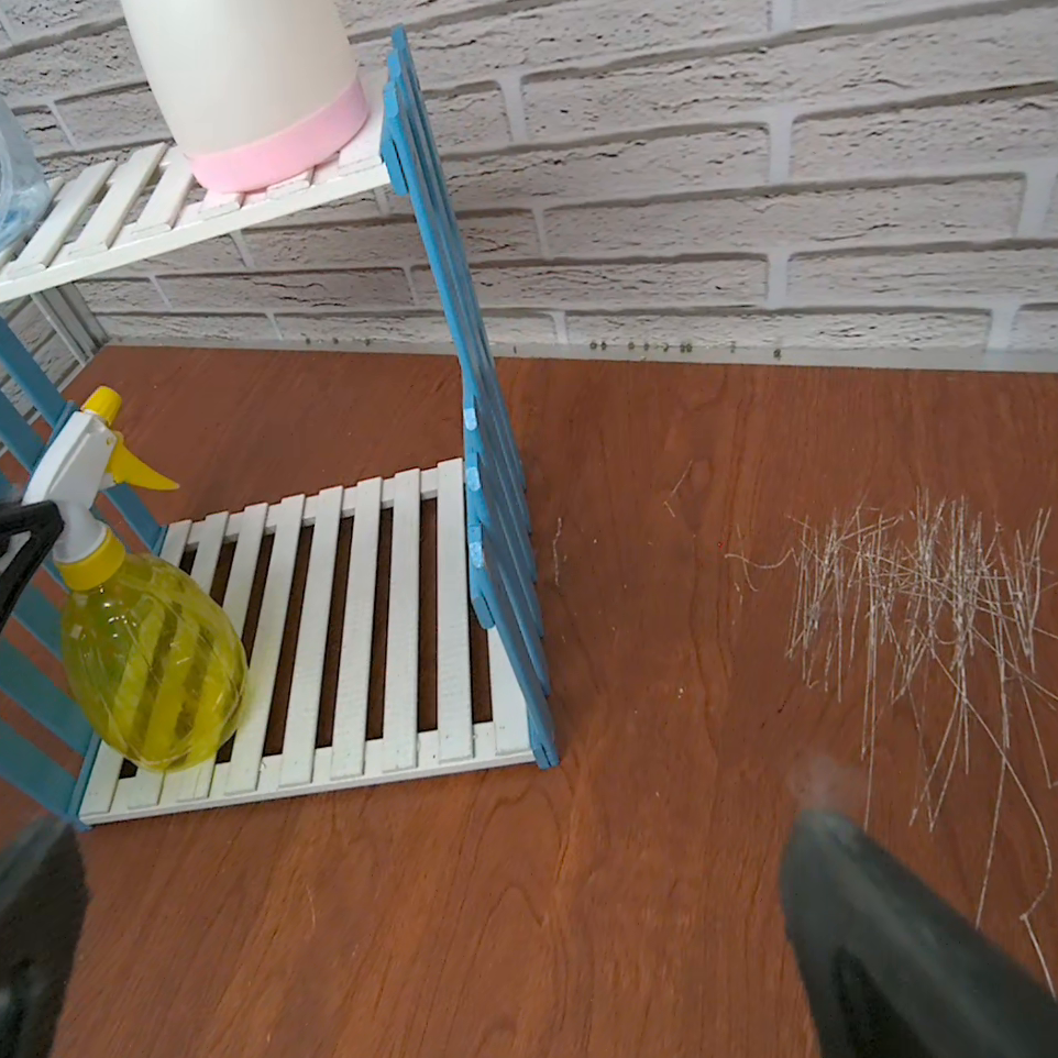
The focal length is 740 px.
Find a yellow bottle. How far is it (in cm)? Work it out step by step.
Pixel: (157, 665)
Endpoints: (59, 434), (196, 763)
Apparent size = √((196 − 59)² + (763 − 434)²) = 356 px
Physical size ≈ 19.8 cm
Depth = focal length × physical size ÷ apparent size = 740 × 19.8 ÷ 356 = 41.2 cm
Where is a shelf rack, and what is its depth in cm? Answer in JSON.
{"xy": [128, 208], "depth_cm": 35.4}
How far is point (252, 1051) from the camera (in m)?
0.35
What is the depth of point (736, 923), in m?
0.33
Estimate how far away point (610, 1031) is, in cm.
32.1
